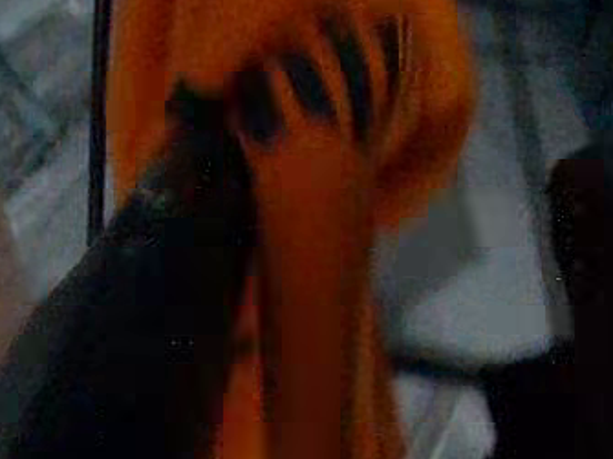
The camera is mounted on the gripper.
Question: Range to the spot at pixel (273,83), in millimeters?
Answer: Its depth is about 80 millimeters.

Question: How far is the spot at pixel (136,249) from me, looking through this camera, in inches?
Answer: Around 2.8 inches.

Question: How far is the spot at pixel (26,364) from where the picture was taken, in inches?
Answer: 2.6 inches or so.

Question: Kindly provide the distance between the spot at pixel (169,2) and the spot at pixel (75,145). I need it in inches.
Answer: The distance is about 39.1 inches.

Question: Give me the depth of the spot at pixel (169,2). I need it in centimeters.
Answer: About 9.3 centimeters.

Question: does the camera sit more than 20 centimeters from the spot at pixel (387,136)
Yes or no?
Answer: No.

